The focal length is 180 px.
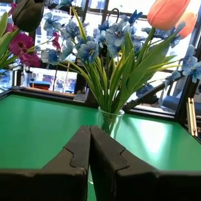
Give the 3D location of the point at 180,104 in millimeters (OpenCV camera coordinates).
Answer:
(319, 17, 786)

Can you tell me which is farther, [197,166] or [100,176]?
[197,166]

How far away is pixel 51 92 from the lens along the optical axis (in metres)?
0.84

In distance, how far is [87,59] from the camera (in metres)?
0.29

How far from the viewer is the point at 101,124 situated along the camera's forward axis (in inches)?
12.72

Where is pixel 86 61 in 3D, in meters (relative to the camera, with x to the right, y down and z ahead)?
(-0.025, -0.066, 0.303)

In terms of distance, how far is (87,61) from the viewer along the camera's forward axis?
29.3cm

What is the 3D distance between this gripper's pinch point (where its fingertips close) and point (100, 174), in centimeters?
3.5

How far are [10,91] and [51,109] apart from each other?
0.780 ft

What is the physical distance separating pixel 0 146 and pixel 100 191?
38.9cm

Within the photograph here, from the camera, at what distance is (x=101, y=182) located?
0.250 ft

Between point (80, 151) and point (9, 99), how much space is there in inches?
27.89

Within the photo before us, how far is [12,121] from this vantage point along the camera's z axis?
512 millimetres

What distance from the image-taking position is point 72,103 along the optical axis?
772 millimetres

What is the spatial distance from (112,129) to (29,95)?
557 millimetres

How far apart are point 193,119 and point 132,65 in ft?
1.85

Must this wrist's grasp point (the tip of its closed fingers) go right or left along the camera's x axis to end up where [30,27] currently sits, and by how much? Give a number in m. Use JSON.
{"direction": "left", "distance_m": 0.084}

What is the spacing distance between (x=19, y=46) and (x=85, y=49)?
0.11m

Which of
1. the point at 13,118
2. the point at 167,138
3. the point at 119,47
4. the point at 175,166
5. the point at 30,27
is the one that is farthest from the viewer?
the point at 167,138

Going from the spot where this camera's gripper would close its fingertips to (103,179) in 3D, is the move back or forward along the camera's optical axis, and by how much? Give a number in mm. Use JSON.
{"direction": "back", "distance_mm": 36}

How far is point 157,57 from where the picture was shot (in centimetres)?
25.1

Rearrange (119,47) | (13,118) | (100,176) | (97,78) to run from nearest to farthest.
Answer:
1. (100,176)
2. (119,47)
3. (97,78)
4. (13,118)

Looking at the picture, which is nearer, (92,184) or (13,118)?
(92,184)

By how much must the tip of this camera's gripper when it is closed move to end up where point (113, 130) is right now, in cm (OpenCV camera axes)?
(2.9, 3.2, 21.5)

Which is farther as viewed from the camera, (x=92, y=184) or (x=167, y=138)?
(x=167, y=138)

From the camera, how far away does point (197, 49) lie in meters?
0.72

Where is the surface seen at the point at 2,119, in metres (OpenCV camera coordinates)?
(-0.299, 0.057, 0.514)
